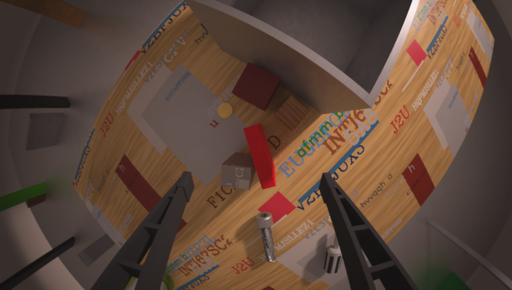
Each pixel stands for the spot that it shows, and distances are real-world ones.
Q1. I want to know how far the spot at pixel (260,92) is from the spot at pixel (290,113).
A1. Approx. 44 mm.

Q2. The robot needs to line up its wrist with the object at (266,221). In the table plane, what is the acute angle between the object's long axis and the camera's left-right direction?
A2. Approx. 80 degrees.

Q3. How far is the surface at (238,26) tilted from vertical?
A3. Approx. 0 degrees.

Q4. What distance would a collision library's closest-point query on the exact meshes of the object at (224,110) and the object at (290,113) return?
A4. Approx. 56 mm.

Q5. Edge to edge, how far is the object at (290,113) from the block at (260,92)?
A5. Approx. 12 mm.

